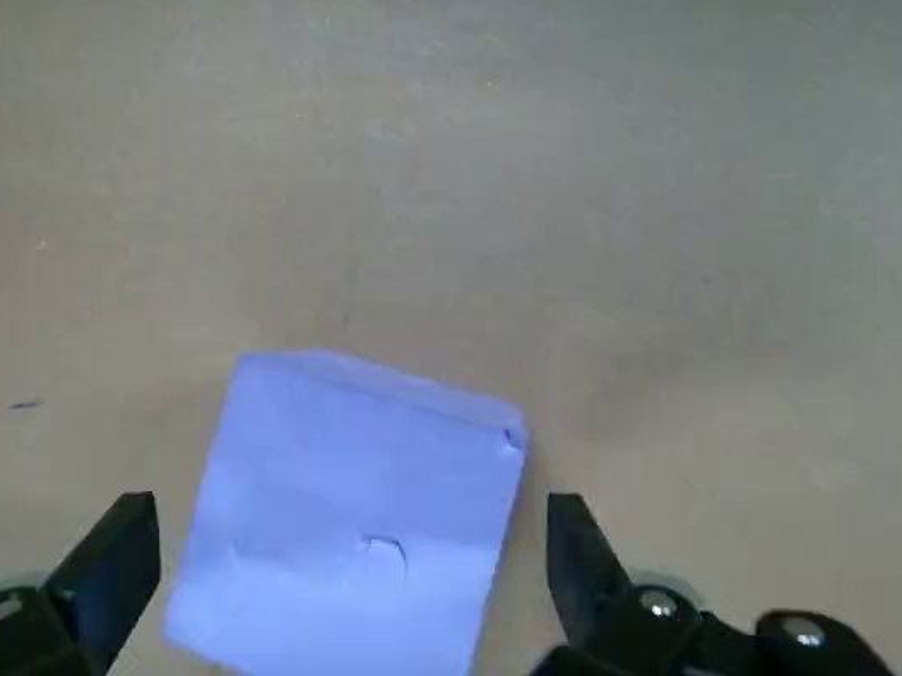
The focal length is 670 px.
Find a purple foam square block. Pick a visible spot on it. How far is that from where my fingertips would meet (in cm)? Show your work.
Where the fingertips would meet: at (357, 500), depth ≈ 15.6 cm
Purple foam square block: at (360, 483), depth ≈ 13.0 cm
Ahead = object depth - fingertip depth = 13.0 - 15.6 = -2.6 cm
Right of the fingertips ≈ 0.2 cm
Down from the fingertips ≈ -1.2 cm
Total distance = √(ahead² + right² + down²) = √((-2.6)² + 0.2² + (-1.2)²) = 2.9 cm
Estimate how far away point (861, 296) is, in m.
0.17
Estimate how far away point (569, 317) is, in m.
0.18
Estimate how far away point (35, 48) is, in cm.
21.8
